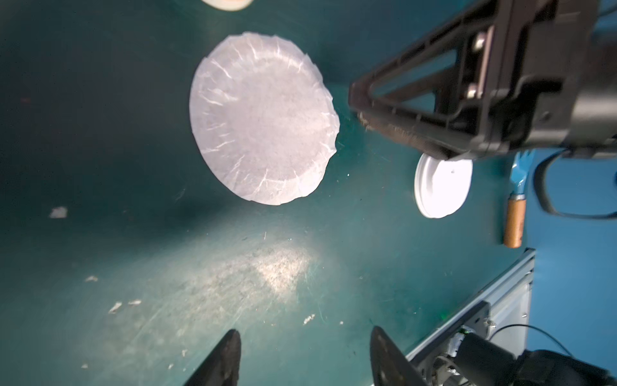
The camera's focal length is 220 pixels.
[request] The point at x=441, y=278 or the point at x=237, y=113: which one is nearer the camera? Answer in JSON.
[reply] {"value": "point at x=237, y=113"}
[request] The point at x=209, y=173 or the point at x=409, y=212: which one is nearer the camera? Answer in JSON.
[reply] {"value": "point at x=209, y=173"}
[request] The point at x=467, y=295 or the point at x=114, y=286: which one is nearer the camera? Answer in JSON.
[reply] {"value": "point at x=114, y=286"}
[request] Where along the depth axis is the point at x=228, y=233, counting from the camera? I need it in cm. Answer in JSON.
[reply] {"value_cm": 16.1}
[request] how far away is the point at x=237, y=113 from the point at x=209, y=173
I need it in cm. Answer in JSON.
[reply] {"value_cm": 4.5}
